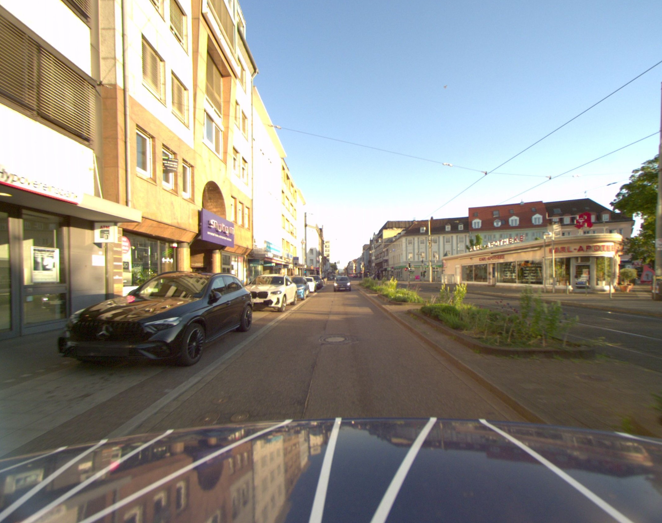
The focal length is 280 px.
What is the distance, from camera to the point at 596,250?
18.7m

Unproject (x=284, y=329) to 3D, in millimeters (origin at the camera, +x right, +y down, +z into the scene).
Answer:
(-1425, 2140, 8665)

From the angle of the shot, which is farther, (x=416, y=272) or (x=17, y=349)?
(x=416, y=272)

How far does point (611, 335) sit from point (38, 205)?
13652 millimetres

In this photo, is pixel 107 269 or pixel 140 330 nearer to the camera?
pixel 140 330

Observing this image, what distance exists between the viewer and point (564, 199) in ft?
200

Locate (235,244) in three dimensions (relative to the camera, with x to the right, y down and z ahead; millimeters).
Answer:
(-6176, -1046, 18567)

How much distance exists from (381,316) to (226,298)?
6347mm

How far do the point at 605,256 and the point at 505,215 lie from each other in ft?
164

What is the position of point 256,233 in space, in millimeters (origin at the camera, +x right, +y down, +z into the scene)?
(-6541, -2338, 25059)

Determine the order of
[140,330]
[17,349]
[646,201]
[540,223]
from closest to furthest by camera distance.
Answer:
[140,330]
[17,349]
[646,201]
[540,223]

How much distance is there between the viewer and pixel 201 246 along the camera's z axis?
1710 cm

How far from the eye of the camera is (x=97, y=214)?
23.5 ft

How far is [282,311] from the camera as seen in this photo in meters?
11.9

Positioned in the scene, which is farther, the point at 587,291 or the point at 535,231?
the point at 535,231

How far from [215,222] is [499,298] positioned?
17.7 metres

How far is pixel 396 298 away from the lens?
13613mm

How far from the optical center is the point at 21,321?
6.64 metres

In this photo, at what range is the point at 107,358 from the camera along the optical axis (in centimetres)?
400

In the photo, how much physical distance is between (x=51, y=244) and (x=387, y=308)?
1153cm

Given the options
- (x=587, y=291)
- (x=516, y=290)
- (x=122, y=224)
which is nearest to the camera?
(x=122, y=224)

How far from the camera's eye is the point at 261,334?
7.98 m

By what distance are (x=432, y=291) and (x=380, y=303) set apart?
12.9 meters
